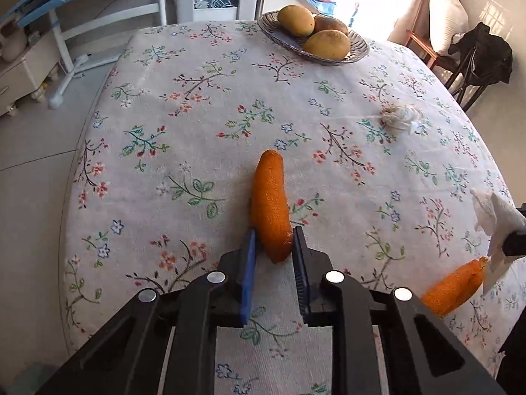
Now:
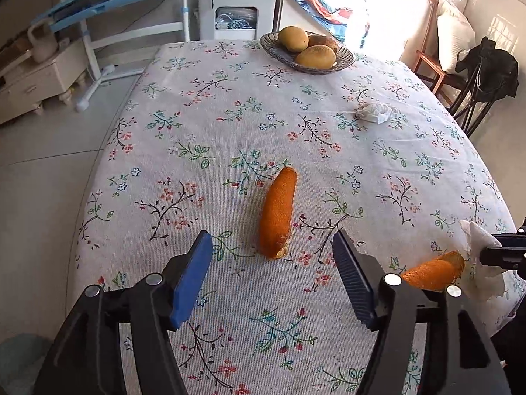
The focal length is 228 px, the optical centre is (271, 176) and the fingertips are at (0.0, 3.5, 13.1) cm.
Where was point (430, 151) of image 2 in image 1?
[454, 161]
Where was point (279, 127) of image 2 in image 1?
[300, 144]
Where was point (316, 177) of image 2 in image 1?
[354, 215]
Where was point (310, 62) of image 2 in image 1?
[323, 51]
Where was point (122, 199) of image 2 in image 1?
[108, 272]
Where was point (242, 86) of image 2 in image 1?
[243, 84]
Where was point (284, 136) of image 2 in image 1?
[309, 157]
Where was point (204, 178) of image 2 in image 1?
[215, 233]
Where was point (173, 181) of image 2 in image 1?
[172, 240]
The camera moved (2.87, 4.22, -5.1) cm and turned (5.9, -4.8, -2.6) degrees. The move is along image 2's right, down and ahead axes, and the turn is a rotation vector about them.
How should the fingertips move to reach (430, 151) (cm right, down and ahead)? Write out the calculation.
Match in image 1: (454, 161)
Lens distortion: too large to triangulate
Depth ~ 22.9 cm
Right of the camera ~ 19.6 cm
Down from the camera ~ -3.0 cm
Offset = (right, down, depth) - fingertips = (19.6, -3.0, 22.9) - (0.0, 3.5, 13.1) = (19.6, -6.5, 9.8) cm
Between the fingers? no
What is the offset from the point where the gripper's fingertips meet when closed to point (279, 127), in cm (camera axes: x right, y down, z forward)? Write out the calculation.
Match in image 1: (300, 144)
Lens distortion: small
Without the rotation = (300, 144) rotated by (-5.9, 4.8, 2.6) degrees = (320, 169)
Shift in y = 169 - 127 = 42 px
Pixels from centre = 169 - 176 = -7 px
Depth = (focal length * move down - pixels from centre * move ahead) / shift = (228 * 4.22 - (-7) * (-5.1)) / 42 = (962.16 - 35.7) / 42 = 926.46 / 42 = 22.1 cm
Right of the camera = (x - centre x) * depth / focal length = (279 - 271) * 22.1 / 228 = 0.8 cm
Down from the camera = (y - centre y) * depth / focal length = (127 - 176) * 22.1 / 228 = -4.7 cm
Offset = (right, down, depth) - fingertips = (0.8, -4.7, 22.1) - (0.0, 3.5, 13.1) = (0.8, -8.2, 9.0) cm
Between the fingers? no
